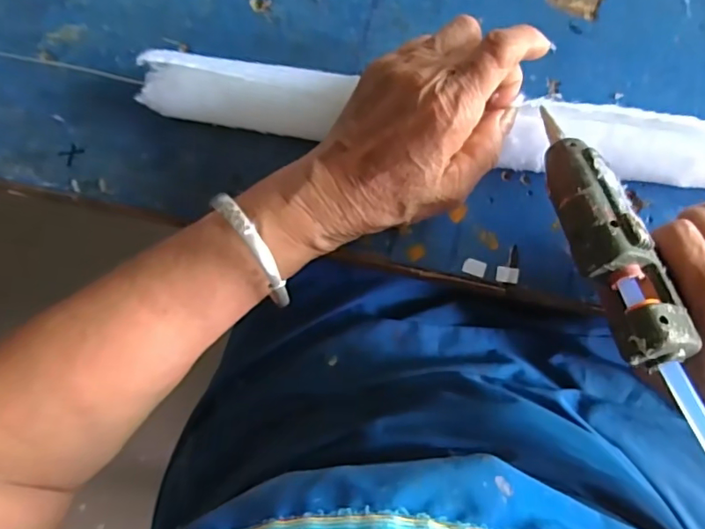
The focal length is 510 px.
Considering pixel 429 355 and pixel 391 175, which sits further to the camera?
pixel 429 355

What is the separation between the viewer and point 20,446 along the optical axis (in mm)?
241

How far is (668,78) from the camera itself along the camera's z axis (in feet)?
0.890

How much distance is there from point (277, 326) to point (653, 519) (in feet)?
0.827

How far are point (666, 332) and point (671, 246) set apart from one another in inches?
2.09

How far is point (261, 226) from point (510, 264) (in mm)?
133

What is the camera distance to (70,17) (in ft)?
1.026

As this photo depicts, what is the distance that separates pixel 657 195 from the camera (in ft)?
0.876

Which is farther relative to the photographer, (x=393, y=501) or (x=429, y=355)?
(x=429, y=355)

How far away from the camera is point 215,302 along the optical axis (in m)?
0.251

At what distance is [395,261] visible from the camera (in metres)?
0.282

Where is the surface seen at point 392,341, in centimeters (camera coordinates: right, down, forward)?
(2.8, 5.1, 34.0)

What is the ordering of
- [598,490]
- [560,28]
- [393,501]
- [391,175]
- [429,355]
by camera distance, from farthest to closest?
1. [429,355]
2. [560,28]
3. [598,490]
4. [391,175]
5. [393,501]

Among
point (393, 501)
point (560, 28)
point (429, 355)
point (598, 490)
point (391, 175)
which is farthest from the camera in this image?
point (429, 355)

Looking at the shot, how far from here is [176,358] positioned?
257 millimetres

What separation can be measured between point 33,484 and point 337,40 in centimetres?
26.0

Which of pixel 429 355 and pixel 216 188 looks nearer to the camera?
pixel 216 188

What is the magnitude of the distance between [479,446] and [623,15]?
0.262 m

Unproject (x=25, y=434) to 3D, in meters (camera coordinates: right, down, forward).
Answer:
(-0.133, 0.071, 0.242)

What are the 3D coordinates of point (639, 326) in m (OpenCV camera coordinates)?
(0.107, 0.023, 0.176)

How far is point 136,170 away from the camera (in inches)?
11.90

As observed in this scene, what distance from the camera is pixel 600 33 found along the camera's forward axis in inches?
10.97

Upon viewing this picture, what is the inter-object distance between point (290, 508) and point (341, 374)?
0.141 m
